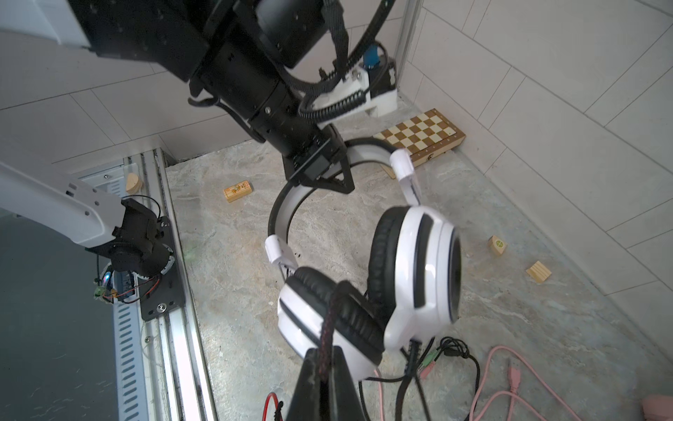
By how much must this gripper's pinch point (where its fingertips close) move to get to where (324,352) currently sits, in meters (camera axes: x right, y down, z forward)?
(0.001, -0.008, -0.009)

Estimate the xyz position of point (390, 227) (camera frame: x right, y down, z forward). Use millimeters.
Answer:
(49, 1, 175)

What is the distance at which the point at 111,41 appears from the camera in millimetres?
157

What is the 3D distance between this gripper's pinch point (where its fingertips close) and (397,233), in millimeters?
102

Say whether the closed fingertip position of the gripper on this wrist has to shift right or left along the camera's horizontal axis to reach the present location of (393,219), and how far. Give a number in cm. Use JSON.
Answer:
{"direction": "right", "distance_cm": 5.3}

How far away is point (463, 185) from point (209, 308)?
0.63m

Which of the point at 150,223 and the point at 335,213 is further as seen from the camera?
the point at 335,213

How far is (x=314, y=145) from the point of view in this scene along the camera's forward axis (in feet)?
0.82

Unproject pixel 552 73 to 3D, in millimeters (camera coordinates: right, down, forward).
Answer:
(423, -264, 438)

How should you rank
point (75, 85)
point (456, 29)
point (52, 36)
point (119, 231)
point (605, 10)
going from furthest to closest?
point (456, 29) → point (75, 85) → point (605, 10) → point (119, 231) → point (52, 36)

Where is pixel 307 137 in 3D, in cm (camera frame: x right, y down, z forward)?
(-1.8, -8.7, 24.7)

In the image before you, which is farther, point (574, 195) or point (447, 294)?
point (574, 195)

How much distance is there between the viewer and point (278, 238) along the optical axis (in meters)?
0.26

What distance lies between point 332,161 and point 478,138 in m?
0.55

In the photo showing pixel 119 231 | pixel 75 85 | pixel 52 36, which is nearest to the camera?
pixel 52 36

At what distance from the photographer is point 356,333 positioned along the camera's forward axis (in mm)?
159

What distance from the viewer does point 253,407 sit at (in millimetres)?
371

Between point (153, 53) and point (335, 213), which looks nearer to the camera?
point (153, 53)

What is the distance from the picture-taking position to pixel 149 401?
368 mm

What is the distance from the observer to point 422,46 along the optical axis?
0.66 meters

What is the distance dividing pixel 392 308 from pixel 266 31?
0.21 metres

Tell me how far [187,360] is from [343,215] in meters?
0.39

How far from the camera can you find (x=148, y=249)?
367mm

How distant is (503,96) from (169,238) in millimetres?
779

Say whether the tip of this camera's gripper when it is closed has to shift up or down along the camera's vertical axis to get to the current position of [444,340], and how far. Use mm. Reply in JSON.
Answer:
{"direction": "down", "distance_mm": 138}

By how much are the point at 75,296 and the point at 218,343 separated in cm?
29.2

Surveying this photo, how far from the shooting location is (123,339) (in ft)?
1.34
